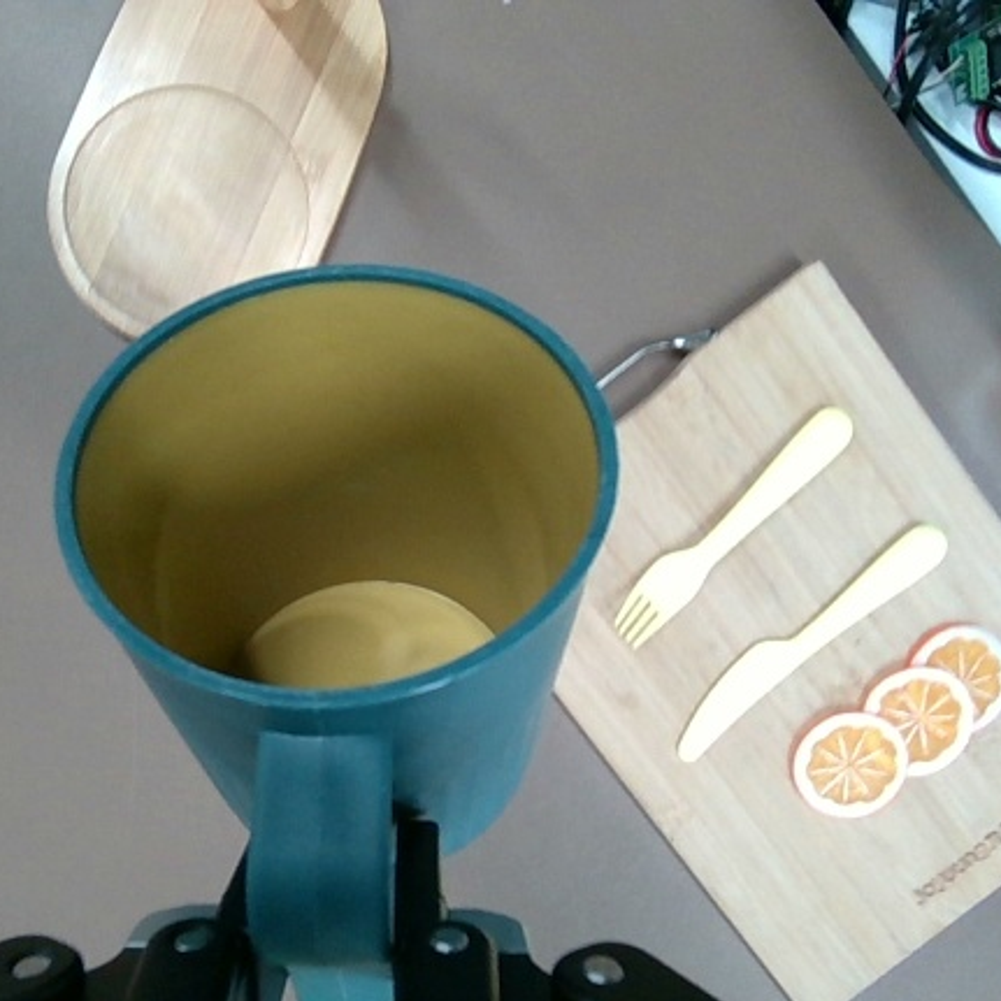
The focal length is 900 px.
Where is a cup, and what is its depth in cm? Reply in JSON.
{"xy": [337, 477], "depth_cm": 18.1}
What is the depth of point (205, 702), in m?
0.116
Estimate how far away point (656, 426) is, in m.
0.456
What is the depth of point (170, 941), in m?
0.121
